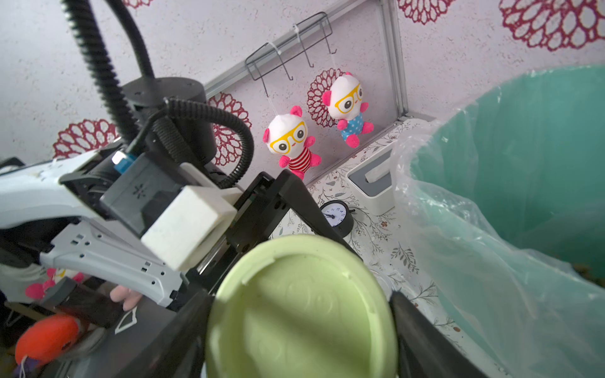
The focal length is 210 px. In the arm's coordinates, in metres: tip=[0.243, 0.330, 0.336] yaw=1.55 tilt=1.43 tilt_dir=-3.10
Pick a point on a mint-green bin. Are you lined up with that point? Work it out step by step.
Mint-green bin: pixel (524, 147)
Going straight down, the gripper lands at: (301, 305)
Gap right in the picture: about 0.238 m
Gap up in the picture: about 0.188 m
Picture right, in the arm's axes = (cos(yaw), sin(yaw)) = (cos(1.55), sin(1.55)) = (0.021, 1.000)
Picture up, in the arm's axes = (-sin(yaw), cos(yaw)) = (-1.000, 0.021)
Move = gap right * picture right + gap up * picture up = 0.238 * (0.021, 1.000) + 0.188 * (-1.000, 0.021) = (-0.183, 0.242) m
Target = tip + move = (0.243, 0.330) + (-0.183, 0.242) = (0.060, 0.572) m
Length of the move = sqrt((-0.183)^2 + 0.242^2) = 0.303 m
Lined up (within 0.02 m)? 0.303 >= 0.02, so no
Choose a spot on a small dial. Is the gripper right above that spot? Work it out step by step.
Small dial: pixel (335, 215)
Going straight down, the gripper lands at: (301, 305)
Gap right in the picture: about -0.032 m (measured parallel to the ground, though from here the point appears right of the landing spot)
Gap up in the picture: about 0.332 m
Picture right, in the arm's axes = (cos(yaw), sin(yaw)) = (cos(1.55), sin(1.55)) = (0.021, 1.000)
Picture up, in the arm's axes = (-sin(yaw), cos(yaw)) = (-1.000, 0.021)
Move = gap right * picture right + gap up * picture up = -0.032 * (0.021, 1.000) + 0.332 * (-1.000, 0.021) = (-0.333, -0.025) m
Target = tip + move = (0.243, 0.330) + (-0.333, -0.025) = (-0.090, 0.305) m
Length of the move = sqrt((-0.333)^2 + (-0.025)^2) = 0.334 m
Lined up (within 0.02 m)? 0.334 >= 0.02, so no
